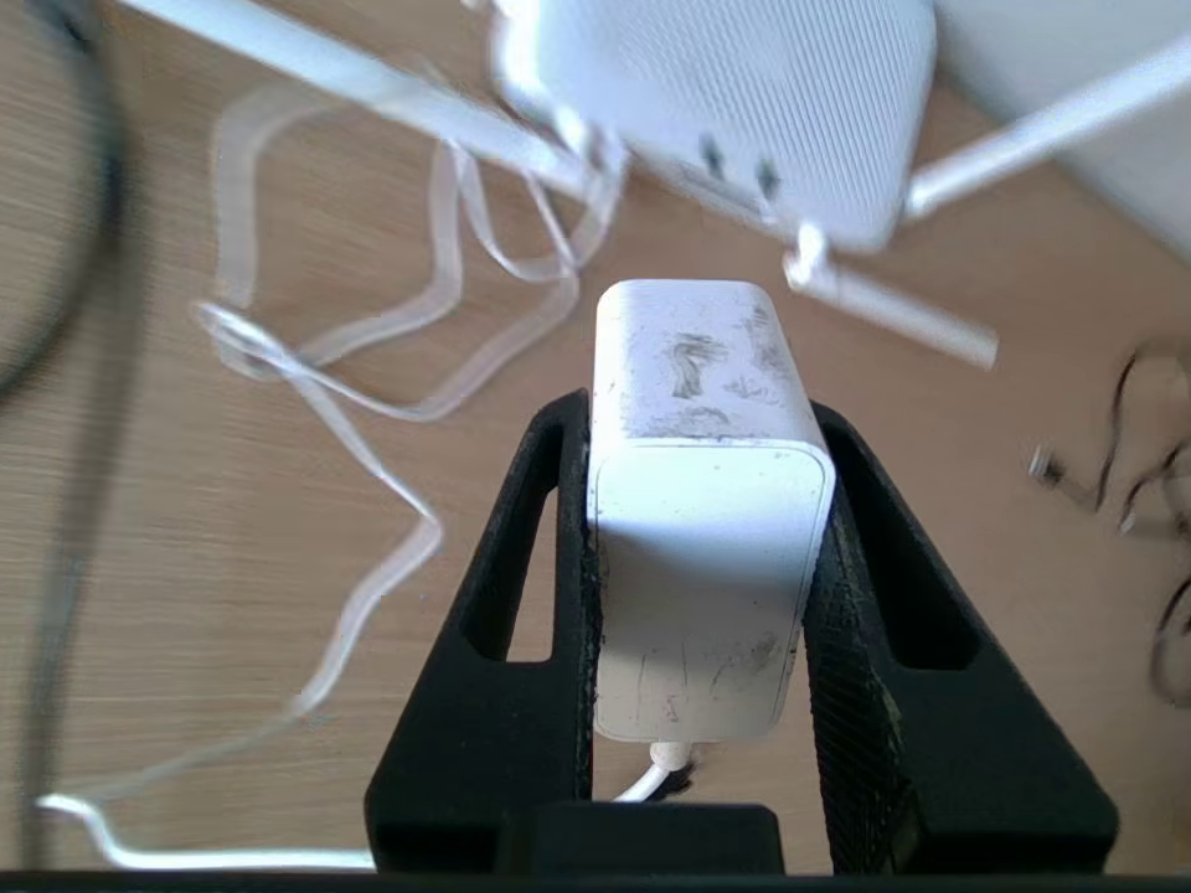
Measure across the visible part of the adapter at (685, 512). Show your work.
True span ≈ 2.9 cm
Edges: (587, 512), (830, 512)
Apparent span = 830 - 587 = 243 px
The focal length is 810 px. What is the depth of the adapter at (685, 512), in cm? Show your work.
Depth = focal length × true span / apparent span = 810 × 2.9 / 243 = 9.7 cm
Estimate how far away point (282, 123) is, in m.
0.265
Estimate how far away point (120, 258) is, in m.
0.247
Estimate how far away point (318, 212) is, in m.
0.276
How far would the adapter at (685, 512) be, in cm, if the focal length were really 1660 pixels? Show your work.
Depth = focal length × true span / apparent span = 1660 × 2.9 / 243 = 19.8 cm
